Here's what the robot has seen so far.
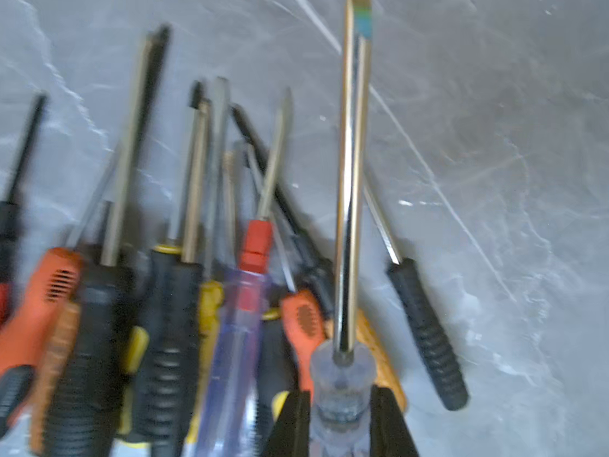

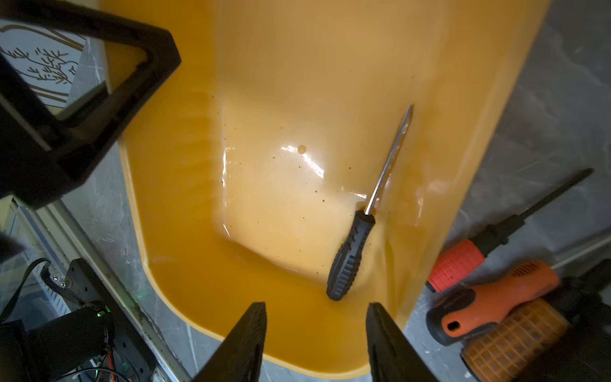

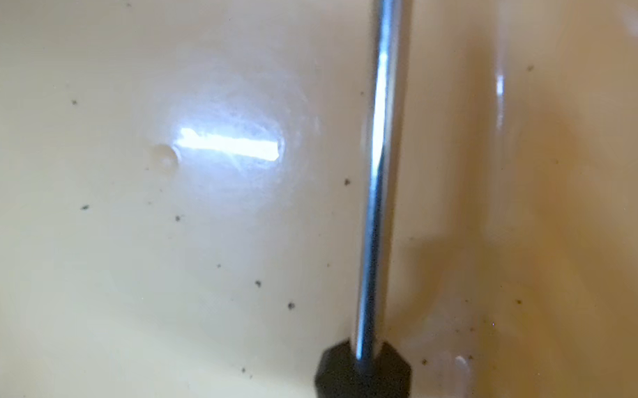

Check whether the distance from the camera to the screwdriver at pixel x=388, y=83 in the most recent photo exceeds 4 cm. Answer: Yep
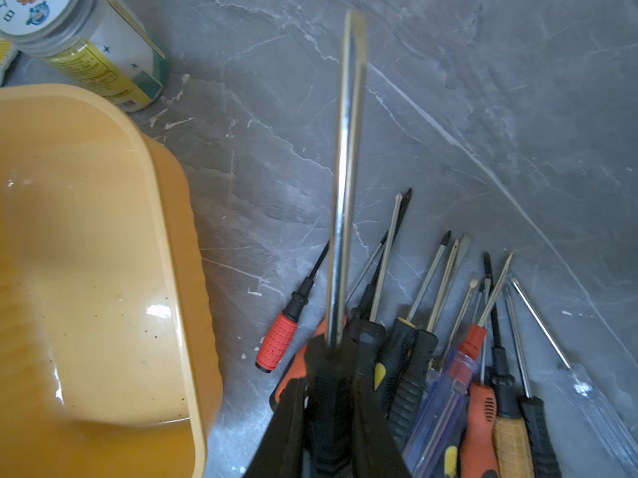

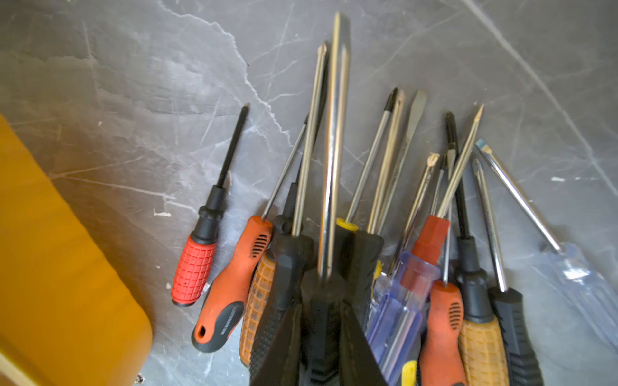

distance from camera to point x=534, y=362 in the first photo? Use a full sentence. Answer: Point x=534, y=362 in the first photo sits 20.4 cm from the camera.
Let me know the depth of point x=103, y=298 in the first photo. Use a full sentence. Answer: Point x=103, y=298 in the first photo is at a depth of 16.1 cm.
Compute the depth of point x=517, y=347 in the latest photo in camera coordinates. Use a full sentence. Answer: In camera coordinates, point x=517, y=347 in the latest photo has a depth of 11.7 cm.
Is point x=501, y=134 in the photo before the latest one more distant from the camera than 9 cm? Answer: Yep
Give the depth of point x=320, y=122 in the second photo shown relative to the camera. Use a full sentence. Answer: Measured from the camera, point x=320, y=122 in the second photo shown is 15.6 cm away.
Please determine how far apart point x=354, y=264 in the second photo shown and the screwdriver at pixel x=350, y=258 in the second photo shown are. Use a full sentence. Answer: The direct distance between point x=354, y=264 in the second photo shown and the screwdriver at pixel x=350, y=258 in the second photo shown works out to 0.6 cm.
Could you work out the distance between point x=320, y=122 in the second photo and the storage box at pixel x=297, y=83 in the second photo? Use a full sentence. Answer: Going straight from point x=320, y=122 in the second photo to the storage box at pixel x=297, y=83 in the second photo covers 3.0 cm.
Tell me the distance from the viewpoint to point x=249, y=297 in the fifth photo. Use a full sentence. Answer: The estimated depth of point x=249, y=297 in the fifth photo from the camera is 12.7 cm.
